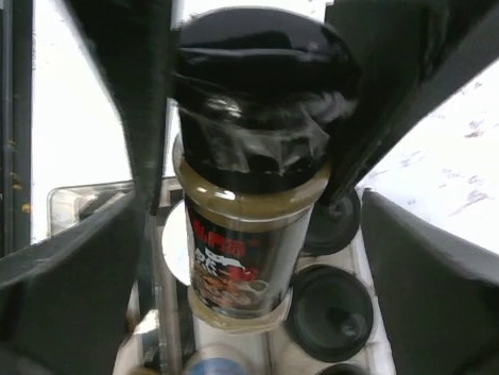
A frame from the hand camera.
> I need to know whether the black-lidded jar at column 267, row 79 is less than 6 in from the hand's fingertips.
Yes
